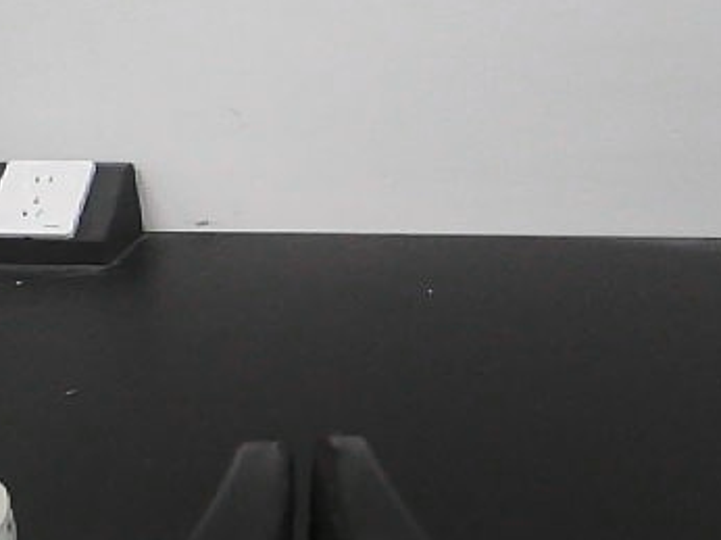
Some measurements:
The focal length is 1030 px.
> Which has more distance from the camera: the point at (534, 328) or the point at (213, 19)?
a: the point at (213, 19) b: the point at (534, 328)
a
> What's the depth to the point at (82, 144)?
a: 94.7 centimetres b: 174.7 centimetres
a
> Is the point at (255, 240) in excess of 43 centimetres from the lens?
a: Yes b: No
a
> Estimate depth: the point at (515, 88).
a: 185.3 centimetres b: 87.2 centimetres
b
